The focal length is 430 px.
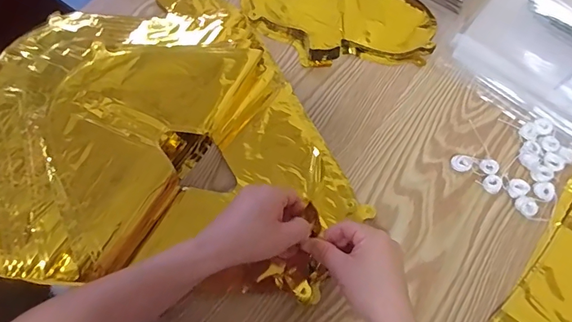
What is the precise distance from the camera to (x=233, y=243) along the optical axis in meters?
0.377

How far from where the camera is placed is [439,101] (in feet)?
1.779

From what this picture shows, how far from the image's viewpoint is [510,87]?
56.3 centimetres

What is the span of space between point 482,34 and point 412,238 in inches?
12.17

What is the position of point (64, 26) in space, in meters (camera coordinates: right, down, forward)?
(-0.288, -0.175, 0.545)

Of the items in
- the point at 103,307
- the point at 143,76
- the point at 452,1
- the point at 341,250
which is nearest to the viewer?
the point at 103,307

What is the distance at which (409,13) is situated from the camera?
582mm

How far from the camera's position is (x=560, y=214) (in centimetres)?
49.9

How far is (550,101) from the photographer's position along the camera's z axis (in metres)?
0.556

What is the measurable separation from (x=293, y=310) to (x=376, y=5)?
40.7 cm

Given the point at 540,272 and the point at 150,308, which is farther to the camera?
the point at 540,272

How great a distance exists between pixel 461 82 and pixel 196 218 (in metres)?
0.371

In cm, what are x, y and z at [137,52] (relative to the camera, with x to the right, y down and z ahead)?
(-16.6, -12.1, 47.1)

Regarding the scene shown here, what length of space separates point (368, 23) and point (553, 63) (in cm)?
25.1

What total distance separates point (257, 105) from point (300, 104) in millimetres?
53

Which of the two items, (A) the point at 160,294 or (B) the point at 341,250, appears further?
(B) the point at 341,250

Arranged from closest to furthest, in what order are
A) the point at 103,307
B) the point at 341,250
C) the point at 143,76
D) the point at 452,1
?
the point at 103,307
the point at 341,250
the point at 143,76
the point at 452,1

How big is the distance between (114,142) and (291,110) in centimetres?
20.2

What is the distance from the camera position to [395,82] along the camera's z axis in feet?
1.797

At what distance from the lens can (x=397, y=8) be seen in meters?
0.586

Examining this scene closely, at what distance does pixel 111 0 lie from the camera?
561 mm

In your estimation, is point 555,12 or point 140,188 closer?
point 140,188

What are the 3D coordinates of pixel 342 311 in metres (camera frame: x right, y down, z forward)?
(0.055, 0.148, 0.436)
